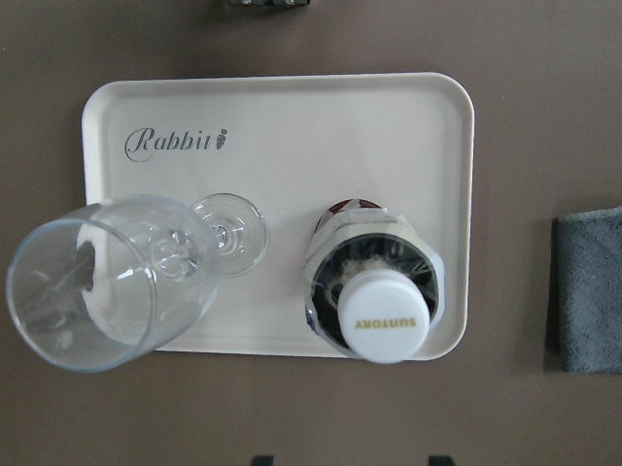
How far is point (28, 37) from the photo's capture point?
0.377 metres

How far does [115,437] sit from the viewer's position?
0.407 metres

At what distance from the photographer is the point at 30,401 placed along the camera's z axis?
0.412m

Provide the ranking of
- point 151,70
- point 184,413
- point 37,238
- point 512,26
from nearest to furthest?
point 37,238 → point 512,26 → point 151,70 → point 184,413

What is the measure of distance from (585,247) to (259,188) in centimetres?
25.6

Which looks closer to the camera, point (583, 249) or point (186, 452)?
point (583, 249)

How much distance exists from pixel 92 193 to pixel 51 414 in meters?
0.209

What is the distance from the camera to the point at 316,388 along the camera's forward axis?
15.04 inches

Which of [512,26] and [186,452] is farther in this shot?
[186,452]

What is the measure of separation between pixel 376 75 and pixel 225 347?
25.5cm

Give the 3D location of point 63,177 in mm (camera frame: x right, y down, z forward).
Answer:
(-214, -47, 387)

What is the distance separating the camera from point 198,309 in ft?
0.774

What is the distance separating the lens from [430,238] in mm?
360

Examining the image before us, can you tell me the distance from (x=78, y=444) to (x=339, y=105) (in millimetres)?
383

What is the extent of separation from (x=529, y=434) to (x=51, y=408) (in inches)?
16.53

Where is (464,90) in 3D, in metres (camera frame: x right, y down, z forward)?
(0.115, -0.107, 0.340)

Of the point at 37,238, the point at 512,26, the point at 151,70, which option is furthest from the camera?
the point at 151,70

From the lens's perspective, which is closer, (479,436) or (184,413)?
(479,436)

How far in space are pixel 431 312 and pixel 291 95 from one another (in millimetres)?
222

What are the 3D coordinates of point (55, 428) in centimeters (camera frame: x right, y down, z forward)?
(-23.6, 18.2, 41.2)

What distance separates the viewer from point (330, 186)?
364mm

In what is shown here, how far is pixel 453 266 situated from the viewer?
0.360 m

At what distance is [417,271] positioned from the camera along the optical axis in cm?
20.6
